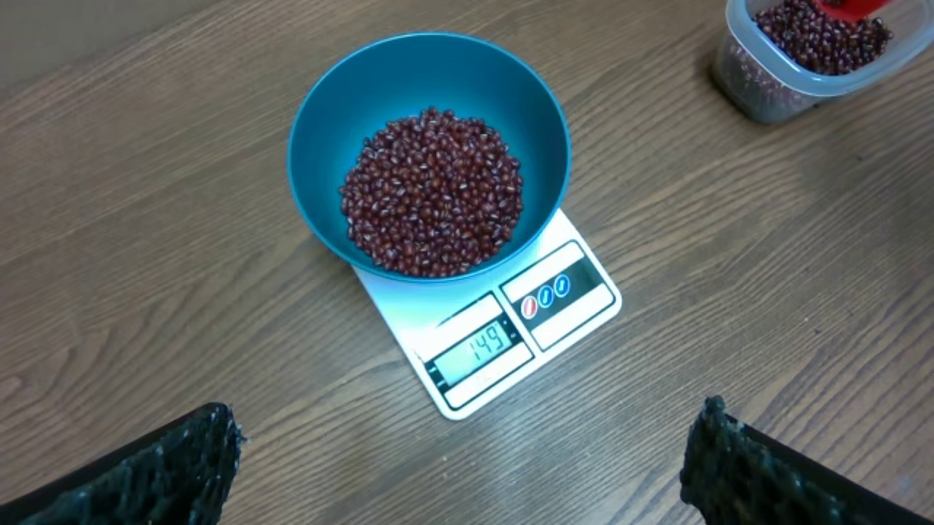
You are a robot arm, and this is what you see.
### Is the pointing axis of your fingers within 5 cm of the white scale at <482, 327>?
No

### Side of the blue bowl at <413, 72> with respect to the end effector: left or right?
Left

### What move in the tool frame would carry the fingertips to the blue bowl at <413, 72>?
Left 0.039 m, up 0.047 m, forward 0.282 m

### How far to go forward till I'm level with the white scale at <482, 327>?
0.208 m

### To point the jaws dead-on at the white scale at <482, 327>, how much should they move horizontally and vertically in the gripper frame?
Right 0.009 m, down 0.114 m

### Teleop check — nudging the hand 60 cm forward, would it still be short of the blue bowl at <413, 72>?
No

